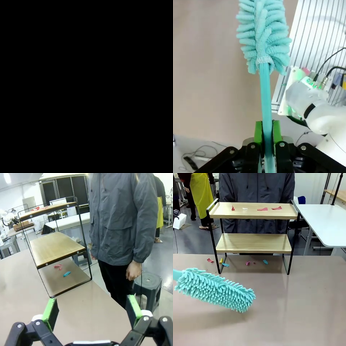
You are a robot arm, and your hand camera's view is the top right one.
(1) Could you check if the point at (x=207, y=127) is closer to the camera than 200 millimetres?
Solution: No.
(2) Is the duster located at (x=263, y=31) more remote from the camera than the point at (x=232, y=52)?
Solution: No.
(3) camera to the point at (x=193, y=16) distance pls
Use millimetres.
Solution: Approx. 320 millimetres.
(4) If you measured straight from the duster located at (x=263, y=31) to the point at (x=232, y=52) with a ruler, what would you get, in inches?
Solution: Approx. 10.7 inches.
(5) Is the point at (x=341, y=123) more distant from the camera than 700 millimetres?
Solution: No.
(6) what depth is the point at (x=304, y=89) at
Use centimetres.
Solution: Approx. 52.7 centimetres.
